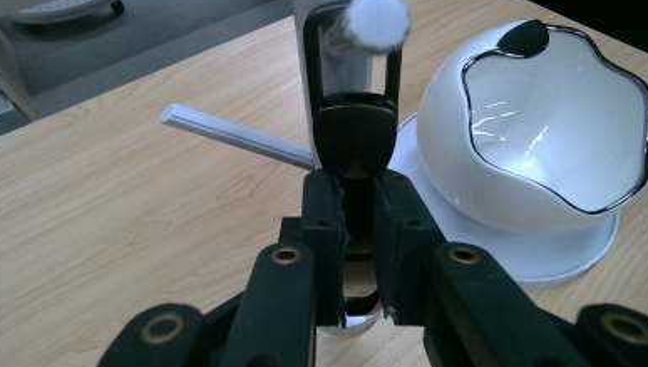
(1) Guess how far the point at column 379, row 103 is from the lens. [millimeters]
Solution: 92 millimetres.
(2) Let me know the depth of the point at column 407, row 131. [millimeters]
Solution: 306 millimetres.
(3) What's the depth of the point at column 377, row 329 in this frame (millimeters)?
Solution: 227 millimetres.
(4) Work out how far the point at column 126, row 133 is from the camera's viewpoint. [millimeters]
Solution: 328 millimetres.
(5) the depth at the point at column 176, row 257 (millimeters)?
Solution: 256 millimetres.
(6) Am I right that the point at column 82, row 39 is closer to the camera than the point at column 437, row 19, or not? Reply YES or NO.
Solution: NO.
